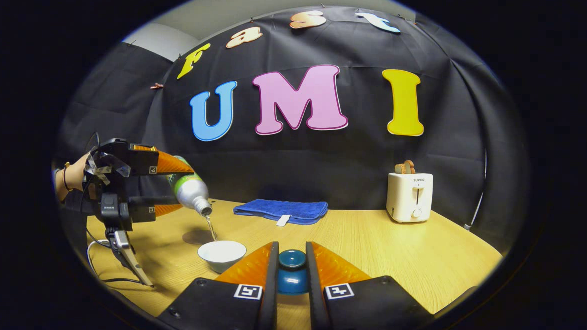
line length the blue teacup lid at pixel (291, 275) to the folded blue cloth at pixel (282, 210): 50.7 cm
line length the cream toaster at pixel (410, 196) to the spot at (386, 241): 15.0 cm
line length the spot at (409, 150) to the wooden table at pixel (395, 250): 41.5 cm
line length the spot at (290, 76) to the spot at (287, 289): 73.6 cm
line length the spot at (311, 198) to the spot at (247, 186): 32.0 cm
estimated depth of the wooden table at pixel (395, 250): 23.6 cm
